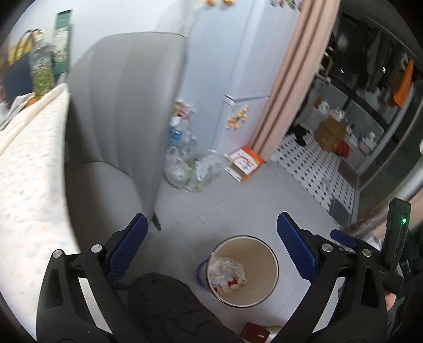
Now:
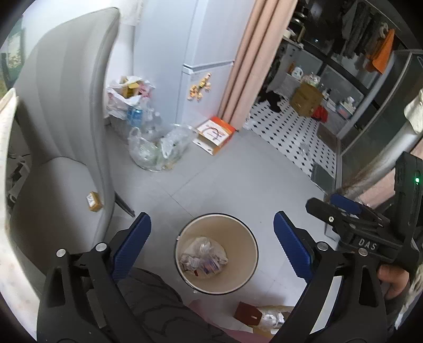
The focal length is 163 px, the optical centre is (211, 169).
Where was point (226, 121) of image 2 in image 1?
[256, 152]
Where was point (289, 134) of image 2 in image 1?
[312, 169]
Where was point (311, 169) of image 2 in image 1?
[329, 204]
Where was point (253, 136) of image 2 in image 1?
[279, 168]
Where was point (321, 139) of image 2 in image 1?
[341, 175]
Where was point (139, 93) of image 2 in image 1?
[179, 114]
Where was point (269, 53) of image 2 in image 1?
[302, 91]
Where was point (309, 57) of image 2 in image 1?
[336, 92]
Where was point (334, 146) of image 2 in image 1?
[353, 182]
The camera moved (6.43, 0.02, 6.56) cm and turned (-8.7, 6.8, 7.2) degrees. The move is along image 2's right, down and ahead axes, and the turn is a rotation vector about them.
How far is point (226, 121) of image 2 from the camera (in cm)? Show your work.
Same point in image 1: (256, 152)
Lens distortion: small
Corrected for the turn = (256, 152) rotated by (8.7, -6.8, -7.2) degrees = (233, 123)
Shift in x = 233 - 226 = 7 px, too small to triangulate
Depth by eye ~ 127.4 cm
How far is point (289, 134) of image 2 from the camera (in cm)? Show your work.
Same point in image 1: (312, 169)
Lens distortion: too large to triangulate
Depth by eye ~ 159.6 cm
